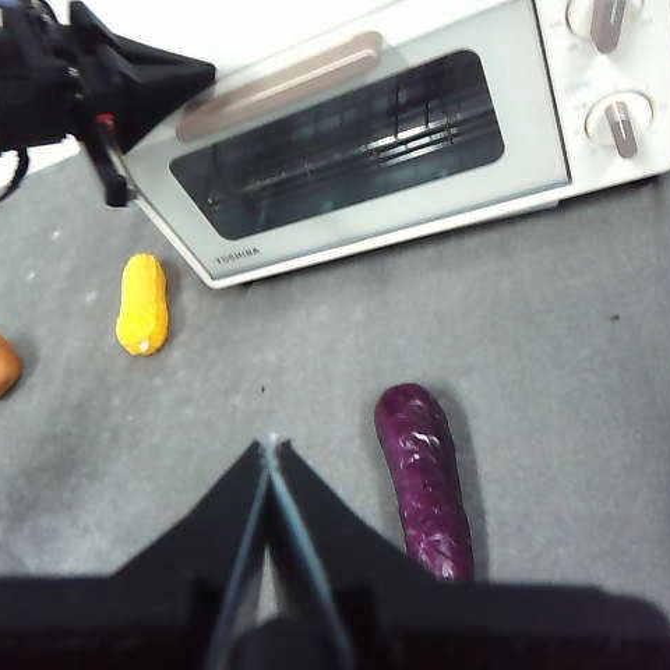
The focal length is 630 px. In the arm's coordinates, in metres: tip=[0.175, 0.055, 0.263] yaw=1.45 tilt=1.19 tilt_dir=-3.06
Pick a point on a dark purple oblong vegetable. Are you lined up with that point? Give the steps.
Dark purple oblong vegetable: pixel (425, 478)
Spot straight below the gripper: below the picture
Gap right in the picture ~ -0.009 m
Gap up in the picture ~ 0.118 m
Picture right, in the arm's axes = (cos(yaw), sin(yaw)) = (cos(1.45), sin(1.45)) = (0.121, 0.993)
Picture up, in the arm's axes = (-sin(yaw), cos(yaw)) = (-0.993, 0.121)
Move = gap right * picture right + gap up * picture up = -0.009 * (0.121, 0.993) + 0.118 * (-0.993, 0.121) = (-0.118, 0.005) m
New position = tip + move = (0.175, 0.055) + (-0.118, 0.005) = (0.057, 0.060) m
Length of the move = sqrt((-0.118)**2 + 0.005**2) = 0.118 m
Lined up (within 0.02 m)? 0.118 >= 0.02, so no
